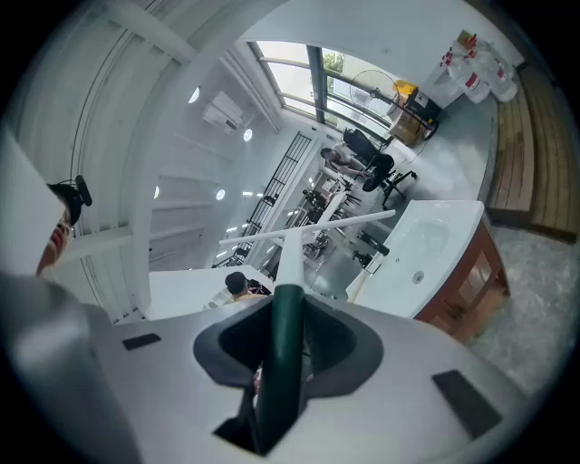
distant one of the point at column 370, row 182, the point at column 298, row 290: The point at column 370, row 182
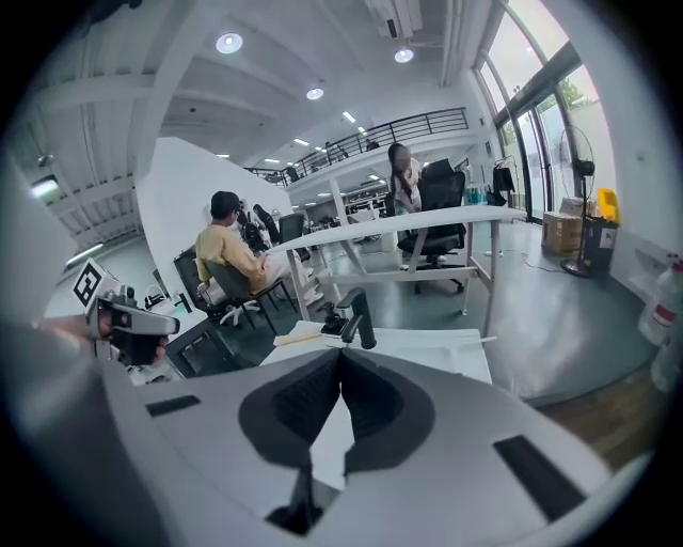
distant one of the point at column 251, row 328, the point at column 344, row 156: The point at column 344, row 156
